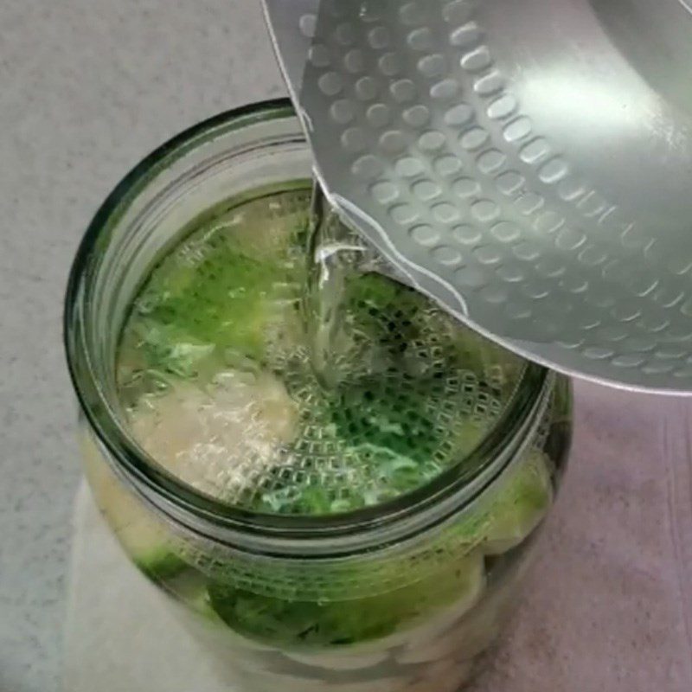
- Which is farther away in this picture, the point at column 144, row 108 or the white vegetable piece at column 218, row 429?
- The point at column 144, row 108.
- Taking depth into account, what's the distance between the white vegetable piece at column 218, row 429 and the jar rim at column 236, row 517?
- 4.1 centimeters.
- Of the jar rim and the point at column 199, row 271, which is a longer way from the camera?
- The point at column 199, row 271.
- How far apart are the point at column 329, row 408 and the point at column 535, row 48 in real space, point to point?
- 8.7 centimeters.
